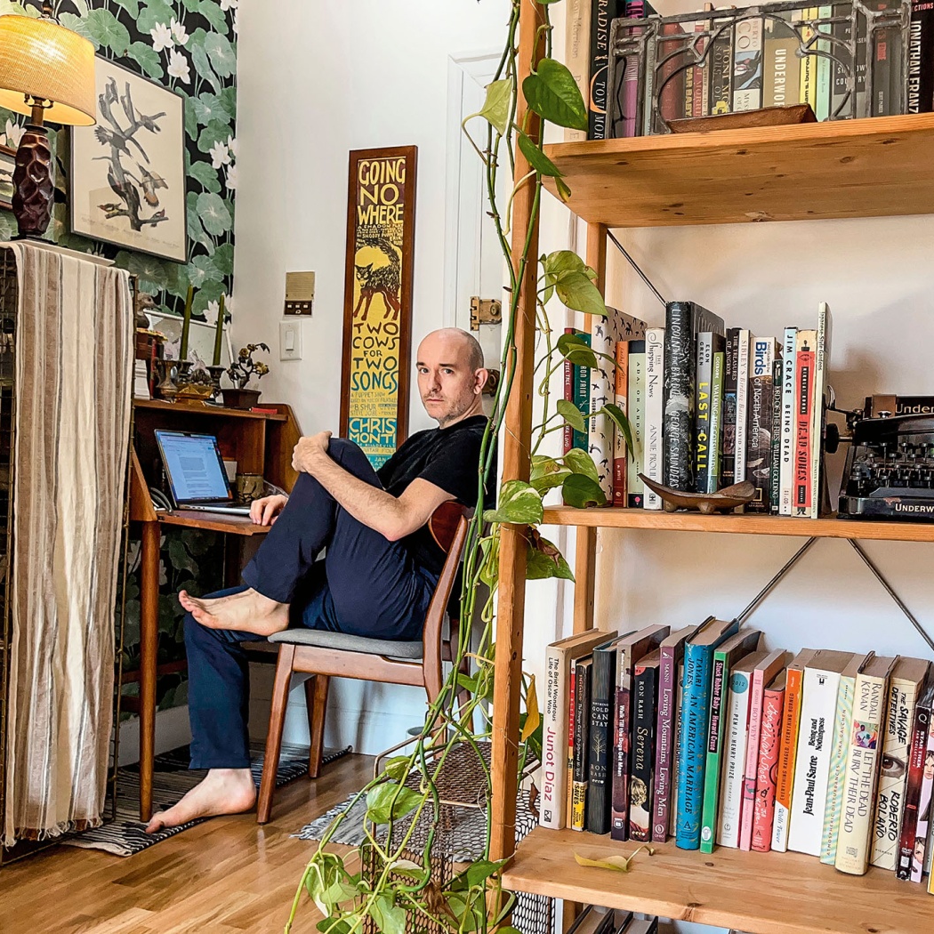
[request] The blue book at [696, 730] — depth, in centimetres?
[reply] 139.2 cm
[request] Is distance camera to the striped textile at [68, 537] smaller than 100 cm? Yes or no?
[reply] No
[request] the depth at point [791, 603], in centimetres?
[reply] 158.4 cm
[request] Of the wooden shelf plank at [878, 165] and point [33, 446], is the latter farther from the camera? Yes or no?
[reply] Yes
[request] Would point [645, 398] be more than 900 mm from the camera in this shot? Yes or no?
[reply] Yes
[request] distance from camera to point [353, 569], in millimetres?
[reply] 2360 mm
